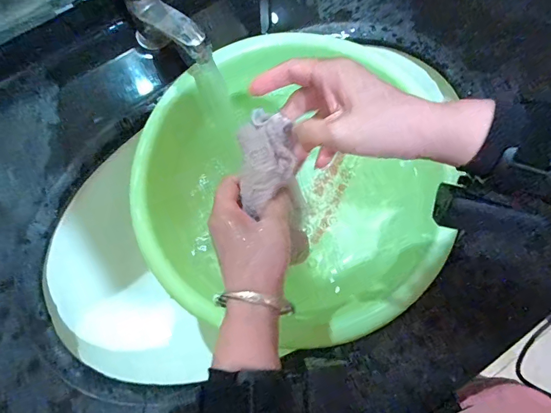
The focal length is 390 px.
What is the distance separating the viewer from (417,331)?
0.37 m

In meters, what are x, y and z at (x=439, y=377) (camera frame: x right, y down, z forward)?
(0.156, 0.163, 0.367)

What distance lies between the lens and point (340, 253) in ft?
1.60

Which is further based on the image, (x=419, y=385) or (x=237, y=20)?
(x=237, y=20)

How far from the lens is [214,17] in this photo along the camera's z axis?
0.47 m

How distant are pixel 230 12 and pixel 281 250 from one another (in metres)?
0.33

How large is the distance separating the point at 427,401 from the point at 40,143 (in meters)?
0.48

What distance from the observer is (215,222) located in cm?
30.4

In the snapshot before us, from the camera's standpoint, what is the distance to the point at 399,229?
47.0 centimetres

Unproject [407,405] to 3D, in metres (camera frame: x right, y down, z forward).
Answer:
(0.123, 0.186, 0.361)

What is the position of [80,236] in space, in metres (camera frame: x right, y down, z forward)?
(-0.237, 0.036, 0.471)

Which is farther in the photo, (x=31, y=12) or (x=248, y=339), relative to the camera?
(x=31, y=12)

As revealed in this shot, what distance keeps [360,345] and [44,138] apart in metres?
0.40

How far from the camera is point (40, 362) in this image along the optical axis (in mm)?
365

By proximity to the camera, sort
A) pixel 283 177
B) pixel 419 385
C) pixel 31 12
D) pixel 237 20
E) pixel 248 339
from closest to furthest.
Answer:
1. pixel 248 339
2. pixel 283 177
3. pixel 419 385
4. pixel 31 12
5. pixel 237 20

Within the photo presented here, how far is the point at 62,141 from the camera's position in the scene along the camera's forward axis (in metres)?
0.43

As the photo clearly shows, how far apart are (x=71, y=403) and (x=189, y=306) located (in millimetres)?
133

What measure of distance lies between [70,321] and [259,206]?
275mm

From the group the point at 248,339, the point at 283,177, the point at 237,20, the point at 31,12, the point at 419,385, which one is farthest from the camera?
the point at 237,20

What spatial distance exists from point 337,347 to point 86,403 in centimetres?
23.5

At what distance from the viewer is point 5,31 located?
407mm

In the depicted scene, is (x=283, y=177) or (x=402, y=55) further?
(x=402, y=55)

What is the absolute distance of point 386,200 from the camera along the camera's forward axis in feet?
1.59
